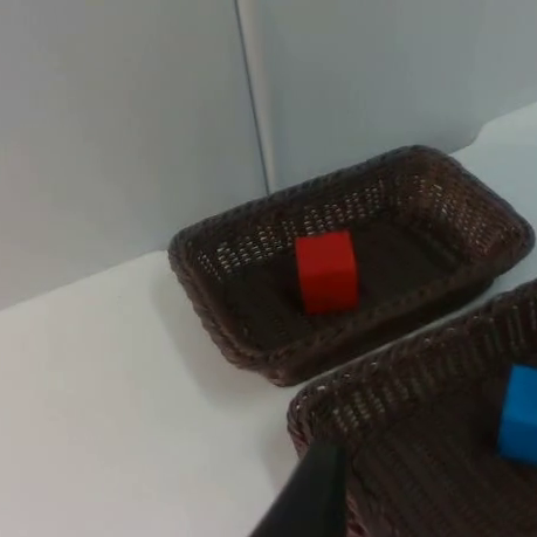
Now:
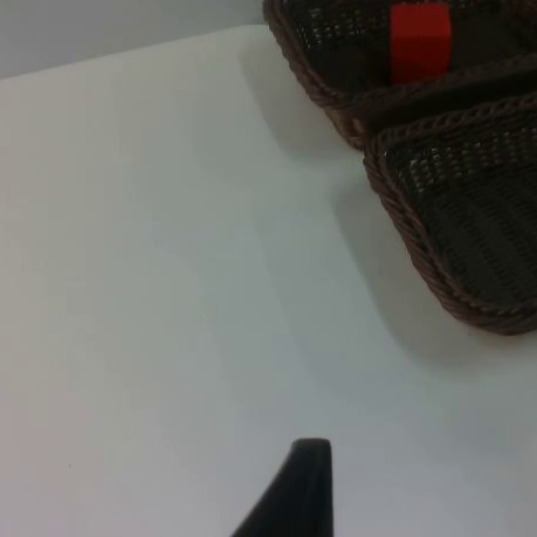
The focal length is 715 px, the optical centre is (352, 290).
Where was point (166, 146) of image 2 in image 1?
[84, 409]
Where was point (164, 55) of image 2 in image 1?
[73, 297]
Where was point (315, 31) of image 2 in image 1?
[224, 262]
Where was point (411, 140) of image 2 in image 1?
[332, 393]
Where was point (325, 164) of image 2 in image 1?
[250, 407]
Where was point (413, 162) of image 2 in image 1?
[337, 411]
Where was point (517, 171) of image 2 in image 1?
[439, 396]
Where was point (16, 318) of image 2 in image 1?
out of view
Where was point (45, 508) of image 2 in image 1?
out of view
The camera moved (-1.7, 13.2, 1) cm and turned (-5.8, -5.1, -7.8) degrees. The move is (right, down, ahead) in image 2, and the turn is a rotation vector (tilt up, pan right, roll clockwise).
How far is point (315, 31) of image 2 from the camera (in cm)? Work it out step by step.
Match in image 1: (224, 262)
Lens distortion: small
With the camera's turn undone = (224, 262) rotated by (5.8, 5.1, 7.8) degrees = (298, 177)
Parallax in y = 177 - 31 = 146 px
Pixels from centre = 177 - 290 = -113 px
Depth = (focal length × move down - pixels from centre × move ahead) / parallax = (715 × 13.2 - (-113) × 1) / 146 = (9438 - (-113)) / 146 = 9551 / 146 = 65.4 cm
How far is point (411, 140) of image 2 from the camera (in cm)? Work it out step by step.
Match in image 1: (332, 393)
Lens distortion: small
With the camera's turn undone = (332, 393) rotated by (5.8, 5.1, 7.8) degrees = (387, 321)
Parallax in y = 321 - 140 = 181 px
Pixels from centre = 321 - 290 = 31 px
Depth = (focal length × move down - pixels from centre × move ahead) / parallax = (715 × 13.2 - 31 × 1) / 181 = (9438 - 31) / 181 = 9407 / 181 = 52.0 cm
